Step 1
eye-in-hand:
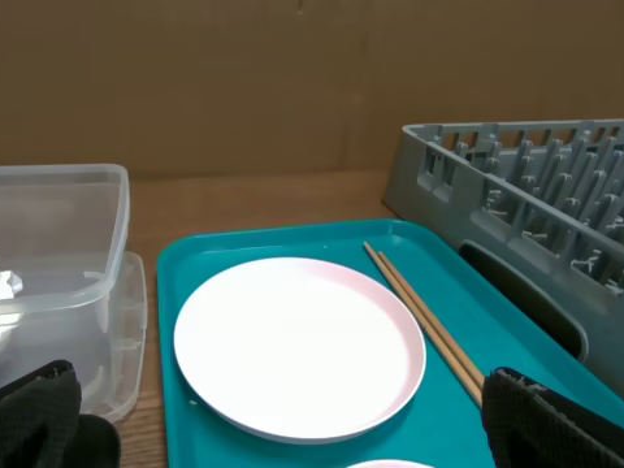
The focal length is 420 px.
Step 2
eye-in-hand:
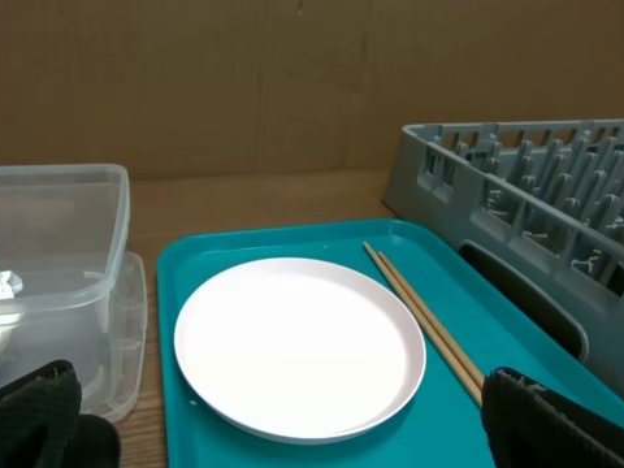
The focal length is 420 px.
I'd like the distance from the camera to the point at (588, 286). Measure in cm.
35 centimetres
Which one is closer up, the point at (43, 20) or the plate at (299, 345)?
the plate at (299, 345)
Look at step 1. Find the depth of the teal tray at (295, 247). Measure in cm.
46 centimetres
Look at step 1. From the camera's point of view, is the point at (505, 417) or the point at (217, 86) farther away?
the point at (217, 86)
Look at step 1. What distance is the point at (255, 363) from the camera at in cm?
31 centimetres
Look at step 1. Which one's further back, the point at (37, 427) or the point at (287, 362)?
the point at (287, 362)
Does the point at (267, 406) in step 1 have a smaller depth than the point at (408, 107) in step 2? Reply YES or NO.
YES
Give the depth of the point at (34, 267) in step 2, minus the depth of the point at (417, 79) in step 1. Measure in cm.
-28 centimetres
